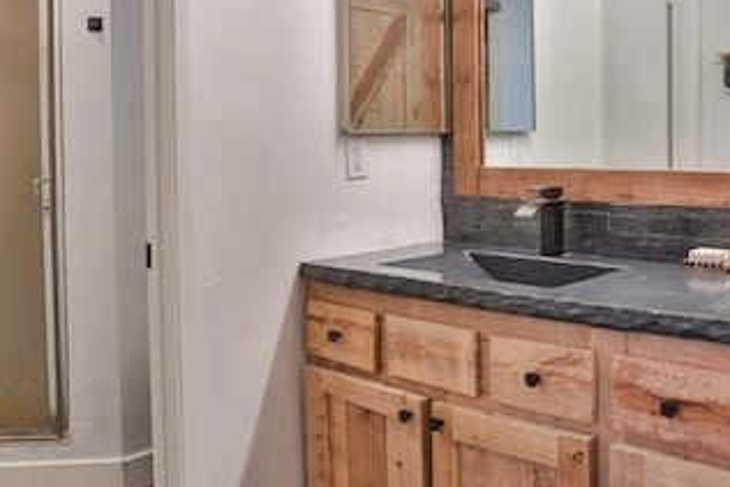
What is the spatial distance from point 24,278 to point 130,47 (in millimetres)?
912

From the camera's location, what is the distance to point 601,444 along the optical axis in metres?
1.70

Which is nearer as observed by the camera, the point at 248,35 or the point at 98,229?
the point at 248,35

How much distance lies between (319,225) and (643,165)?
88 cm

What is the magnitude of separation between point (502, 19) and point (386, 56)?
363 mm

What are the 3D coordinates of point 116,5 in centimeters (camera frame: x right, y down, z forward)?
(-81, -80, 295)

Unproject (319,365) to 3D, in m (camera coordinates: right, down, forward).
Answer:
(-0.11, 0.31, 2.32)

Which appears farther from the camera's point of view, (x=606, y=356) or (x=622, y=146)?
(x=622, y=146)

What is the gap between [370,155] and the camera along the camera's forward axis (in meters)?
2.48

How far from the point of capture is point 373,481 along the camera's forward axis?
7.12 feet

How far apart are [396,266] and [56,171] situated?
151 centimetres

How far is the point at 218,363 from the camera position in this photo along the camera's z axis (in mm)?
2207

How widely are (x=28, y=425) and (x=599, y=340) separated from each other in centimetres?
232

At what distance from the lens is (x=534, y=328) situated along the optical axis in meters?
1.77

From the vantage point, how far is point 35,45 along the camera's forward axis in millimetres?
3176

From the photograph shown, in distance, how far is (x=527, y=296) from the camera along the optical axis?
1.77 m

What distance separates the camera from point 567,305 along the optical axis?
5.53 feet

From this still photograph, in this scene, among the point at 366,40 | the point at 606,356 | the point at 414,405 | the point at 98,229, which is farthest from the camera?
the point at 98,229

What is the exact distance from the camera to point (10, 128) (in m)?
3.23

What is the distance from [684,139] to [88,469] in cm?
223

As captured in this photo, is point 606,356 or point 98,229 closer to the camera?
point 606,356

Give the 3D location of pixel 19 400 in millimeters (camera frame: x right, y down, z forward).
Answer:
(-1180, 532, 3305)

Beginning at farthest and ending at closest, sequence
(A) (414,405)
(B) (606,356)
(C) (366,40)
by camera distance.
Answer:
(C) (366,40), (A) (414,405), (B) (606,356)
